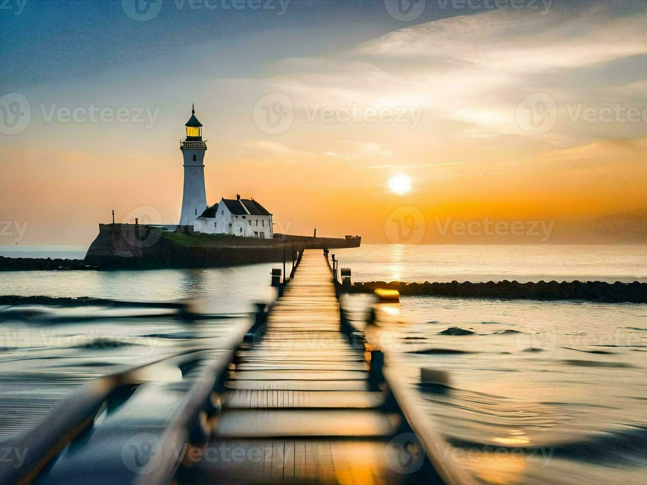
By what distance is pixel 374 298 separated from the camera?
27.2 metres

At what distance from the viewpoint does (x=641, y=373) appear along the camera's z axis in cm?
1288

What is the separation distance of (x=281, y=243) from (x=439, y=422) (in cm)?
6143

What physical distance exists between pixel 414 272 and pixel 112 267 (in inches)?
1315

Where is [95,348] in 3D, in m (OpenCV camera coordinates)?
(-7.02, 3.26, 15.48)

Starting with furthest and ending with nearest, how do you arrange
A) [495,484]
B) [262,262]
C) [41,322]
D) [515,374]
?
[262,262], [41,322], [515,374], [495,484]

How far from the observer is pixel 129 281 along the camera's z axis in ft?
138

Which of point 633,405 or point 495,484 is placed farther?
point 633,405

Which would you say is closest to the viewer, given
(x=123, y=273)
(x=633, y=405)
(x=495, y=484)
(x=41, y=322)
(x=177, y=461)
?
(x=177, y=461)

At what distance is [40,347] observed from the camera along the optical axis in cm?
1534

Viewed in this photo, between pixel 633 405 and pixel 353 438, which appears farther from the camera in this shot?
pixel 633 405

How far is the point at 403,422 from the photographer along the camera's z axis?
529cm

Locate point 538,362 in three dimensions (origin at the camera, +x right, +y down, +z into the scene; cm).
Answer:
(577, 321, 1385)

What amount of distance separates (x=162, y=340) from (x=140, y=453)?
1136cm

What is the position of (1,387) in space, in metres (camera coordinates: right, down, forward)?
(-7.00, 3.15, 10.85)

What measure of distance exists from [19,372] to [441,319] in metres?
15.4

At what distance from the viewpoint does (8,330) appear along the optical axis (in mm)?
18496

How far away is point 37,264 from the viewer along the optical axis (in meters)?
56.5

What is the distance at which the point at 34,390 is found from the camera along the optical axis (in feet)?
34.9

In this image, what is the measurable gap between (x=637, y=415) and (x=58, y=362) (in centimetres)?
1347

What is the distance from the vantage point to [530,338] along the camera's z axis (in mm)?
17561

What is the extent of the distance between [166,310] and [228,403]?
20.7m

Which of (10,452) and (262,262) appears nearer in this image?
(10,452)
